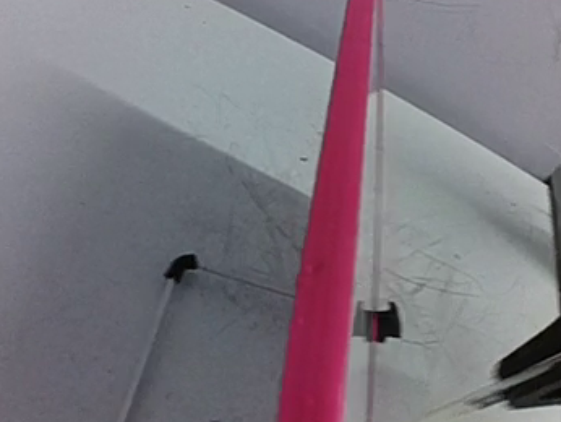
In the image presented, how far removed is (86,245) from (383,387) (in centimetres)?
23.2

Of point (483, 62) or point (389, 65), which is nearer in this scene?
point (483, 62)

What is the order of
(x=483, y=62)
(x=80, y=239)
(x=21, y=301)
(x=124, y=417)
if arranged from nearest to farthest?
(x=124, y=417)
(x=21, y=301)
(x=80, y=239)
(x=483, y=62)

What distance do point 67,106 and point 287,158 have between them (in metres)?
0.20

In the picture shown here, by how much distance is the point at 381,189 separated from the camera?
20.91 inches

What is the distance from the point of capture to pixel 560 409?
41.8 centimetres

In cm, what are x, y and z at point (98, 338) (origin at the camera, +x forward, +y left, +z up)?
(32.8, 11.5, -7.9)

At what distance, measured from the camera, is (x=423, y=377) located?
39.8cm

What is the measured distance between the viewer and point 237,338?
0.37m

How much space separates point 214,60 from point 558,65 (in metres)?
0.42

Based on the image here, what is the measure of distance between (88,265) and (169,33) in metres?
0.32

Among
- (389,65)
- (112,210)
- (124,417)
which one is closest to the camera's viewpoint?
(124,417)

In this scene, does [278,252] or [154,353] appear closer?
[154,353]

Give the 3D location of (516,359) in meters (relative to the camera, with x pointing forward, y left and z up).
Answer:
(0.234, -0.108, -0.070)

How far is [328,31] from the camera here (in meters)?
0.68

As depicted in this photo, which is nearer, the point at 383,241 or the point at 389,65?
the point at 383,241

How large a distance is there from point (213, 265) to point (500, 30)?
46.0 centimetres

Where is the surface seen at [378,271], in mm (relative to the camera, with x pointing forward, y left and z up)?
(456, -82, -51)

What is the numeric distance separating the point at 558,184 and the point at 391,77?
0.873 feet

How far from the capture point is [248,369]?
1.157 ft

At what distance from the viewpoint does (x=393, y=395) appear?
37.8 cm

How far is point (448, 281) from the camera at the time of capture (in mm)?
479

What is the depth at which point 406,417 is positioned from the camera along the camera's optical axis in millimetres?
367
